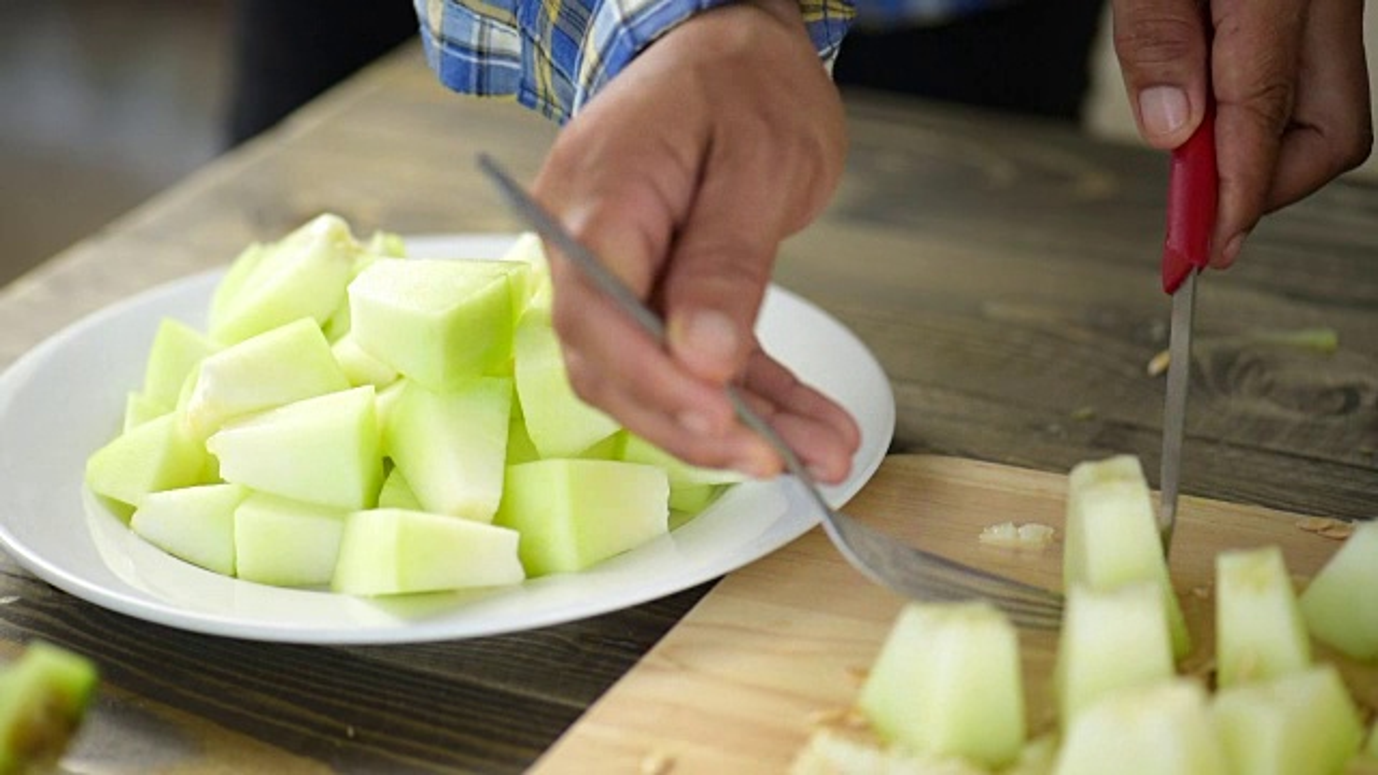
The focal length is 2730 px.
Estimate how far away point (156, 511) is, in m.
0.737
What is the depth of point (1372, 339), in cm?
91.6
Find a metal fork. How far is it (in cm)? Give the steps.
Position in the image: (836, 524)
Opposite edges: (479, 162), (1056, 627)
Size in the image = √((1056 - 479)² + (627 - 162)²) = 741 px
Real size ≈ 18.8 cm
Depth = focal length · real size / size in the image = 2730 · 18.8 / 741 = 69.3 cm
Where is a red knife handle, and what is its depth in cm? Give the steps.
Position in the image: (1189, 205)
Opposite edges: (1176, 289), (1211, 106)
Size in the image = √((1211 - 1176)² + (289 - 106)²) = 186 px
Real size ≈ 5.2 cm
Depth = focal length · real size / size in the image = 2730 · 5.2 / 186 = 76.3 cm
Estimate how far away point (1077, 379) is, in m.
0.888
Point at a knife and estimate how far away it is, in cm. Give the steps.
Position in the image: (1185, 296)
Opposite edges: (1163, 550), (1211, 106)
Size in the image = √((1211 - 1163)² + (550 - 106)²) = 447 px
Real size ≈ 12.5 cm
Depth = focal length · real size / size in the image = 2730 · 12.5 / 447 = 76.3 cm
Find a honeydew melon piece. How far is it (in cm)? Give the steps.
Position in the image: (1118, 537)
Opposite edges: (1084, 463), (1178, 657)
Size in the image = √((1178 - 1084)² + (657 - 463)²) = 216 px
Real size ≈ 5.4 cm
Depth = focal length · real size / size in the image = 2730 · 5.4 / 216 = 68.3 cm
